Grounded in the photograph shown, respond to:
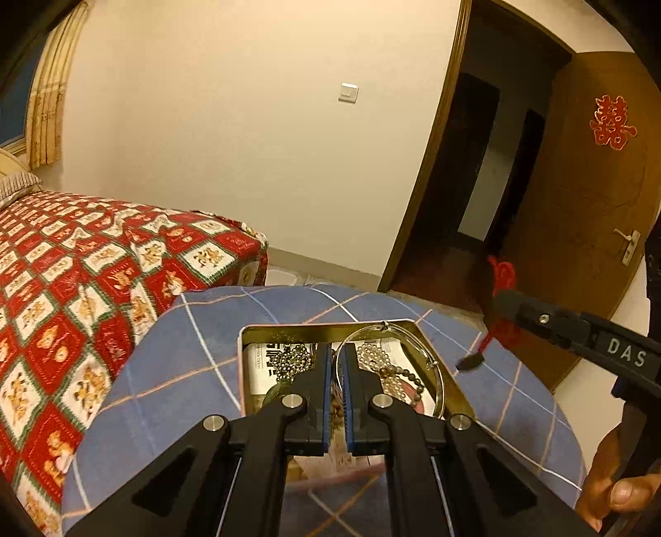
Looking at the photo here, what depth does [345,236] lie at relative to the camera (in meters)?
1.40

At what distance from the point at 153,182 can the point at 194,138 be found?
17.81 inches

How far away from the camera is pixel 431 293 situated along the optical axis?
170.8cm

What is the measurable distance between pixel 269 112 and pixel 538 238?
1671 mm

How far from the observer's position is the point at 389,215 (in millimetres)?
1307

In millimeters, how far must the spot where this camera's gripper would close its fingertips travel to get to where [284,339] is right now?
136

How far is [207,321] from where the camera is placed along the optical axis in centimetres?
26.1

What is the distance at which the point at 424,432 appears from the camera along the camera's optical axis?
0.07 metres

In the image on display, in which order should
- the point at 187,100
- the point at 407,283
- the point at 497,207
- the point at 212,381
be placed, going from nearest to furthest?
the point at 212,381, the point at 187,100, the point at 407,283, the point at 497,207

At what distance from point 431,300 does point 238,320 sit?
154.6cm

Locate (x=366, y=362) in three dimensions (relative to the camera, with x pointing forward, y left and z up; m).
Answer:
(0.270, -0.037, -0.086)

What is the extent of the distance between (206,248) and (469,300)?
1868mm

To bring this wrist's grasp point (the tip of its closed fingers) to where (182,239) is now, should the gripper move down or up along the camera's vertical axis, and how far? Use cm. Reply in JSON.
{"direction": "up", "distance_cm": 11.8}

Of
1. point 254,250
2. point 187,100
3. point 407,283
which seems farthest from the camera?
point 407,283

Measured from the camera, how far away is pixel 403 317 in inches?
14.13

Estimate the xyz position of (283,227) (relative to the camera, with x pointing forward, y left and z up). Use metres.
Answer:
(1.404, 0.283, 0.324)

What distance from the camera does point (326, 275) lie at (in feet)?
5.05

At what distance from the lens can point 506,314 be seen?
123 millimetres

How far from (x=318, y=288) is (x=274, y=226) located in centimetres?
112.2

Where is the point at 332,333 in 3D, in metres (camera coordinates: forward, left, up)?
(0.271, 0.000, -0.052)

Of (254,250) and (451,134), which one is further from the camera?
(451,134)

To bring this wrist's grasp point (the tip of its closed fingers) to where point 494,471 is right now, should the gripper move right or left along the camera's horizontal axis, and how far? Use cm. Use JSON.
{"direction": "right", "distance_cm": 4.5}

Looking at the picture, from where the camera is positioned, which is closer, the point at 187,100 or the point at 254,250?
the point at 254,250

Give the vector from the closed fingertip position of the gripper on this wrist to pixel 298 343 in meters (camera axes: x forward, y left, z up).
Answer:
(0.136, 0.036, -0.028)

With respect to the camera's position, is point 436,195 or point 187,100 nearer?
point 187,100

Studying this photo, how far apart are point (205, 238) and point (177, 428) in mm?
367

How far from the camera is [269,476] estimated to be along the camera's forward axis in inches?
1.95
